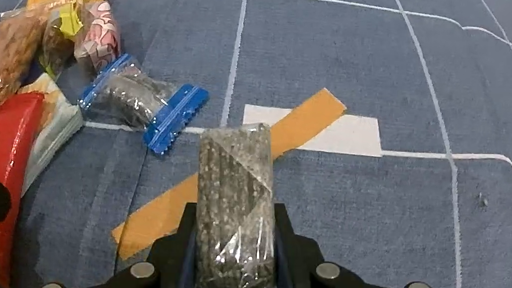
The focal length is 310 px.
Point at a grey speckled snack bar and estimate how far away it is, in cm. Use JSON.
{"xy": [235, 204], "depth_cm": 10.1}
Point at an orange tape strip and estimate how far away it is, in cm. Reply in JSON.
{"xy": [165, 214], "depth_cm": 13.4}
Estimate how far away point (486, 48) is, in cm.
18.1
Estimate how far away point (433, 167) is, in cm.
13.6
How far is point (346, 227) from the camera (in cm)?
12.7
